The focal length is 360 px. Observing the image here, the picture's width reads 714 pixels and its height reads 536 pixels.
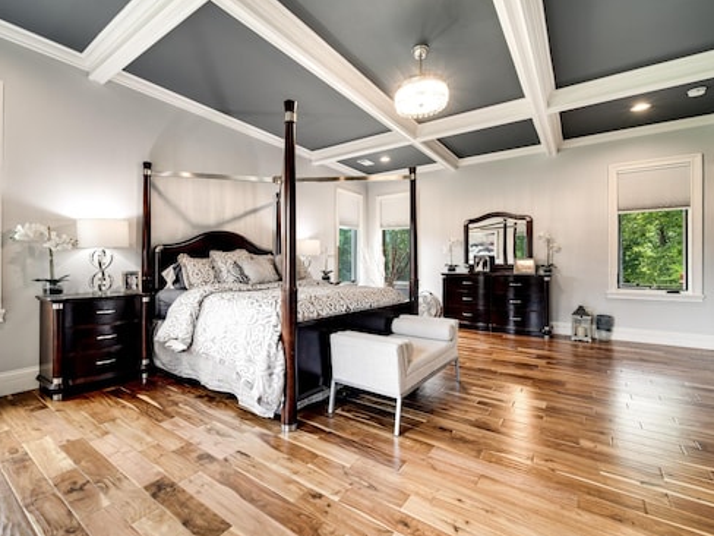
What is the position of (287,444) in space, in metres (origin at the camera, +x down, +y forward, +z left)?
(1.11, 2.23, 0.45)

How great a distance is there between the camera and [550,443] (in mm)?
2396

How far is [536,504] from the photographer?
179 cm

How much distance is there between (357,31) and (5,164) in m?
3.10

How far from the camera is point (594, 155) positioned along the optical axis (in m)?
5.64

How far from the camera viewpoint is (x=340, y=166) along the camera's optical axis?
6.58m

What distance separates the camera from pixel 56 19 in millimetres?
2542

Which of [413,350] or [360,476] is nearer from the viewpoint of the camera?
[360,476]

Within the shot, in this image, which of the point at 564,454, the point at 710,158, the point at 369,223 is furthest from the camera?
the point at 369,223

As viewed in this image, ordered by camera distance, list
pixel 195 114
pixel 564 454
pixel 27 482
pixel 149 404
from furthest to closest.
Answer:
pixel 195 114 → pixel 149 404 → pixel 564 454 → pixel 27 482

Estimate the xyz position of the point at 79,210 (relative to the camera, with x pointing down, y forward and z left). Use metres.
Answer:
(-0.55, 3.15, 2.65)

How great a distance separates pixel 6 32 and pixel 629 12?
4873 millimetres

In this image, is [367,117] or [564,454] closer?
[564,454]

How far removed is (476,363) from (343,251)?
3.78 metres

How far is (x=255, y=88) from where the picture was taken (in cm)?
369

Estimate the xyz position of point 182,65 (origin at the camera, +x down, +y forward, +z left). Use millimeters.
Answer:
(-1919, 3195, 1672)

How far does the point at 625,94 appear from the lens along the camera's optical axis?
12.5 feet

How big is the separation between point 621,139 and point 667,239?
1532 mm

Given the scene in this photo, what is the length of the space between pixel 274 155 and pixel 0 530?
486cm

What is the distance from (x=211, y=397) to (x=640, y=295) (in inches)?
227

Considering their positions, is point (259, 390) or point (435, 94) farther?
point (435, 94)

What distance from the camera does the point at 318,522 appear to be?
5.21ft

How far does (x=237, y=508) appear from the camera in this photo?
163 cm
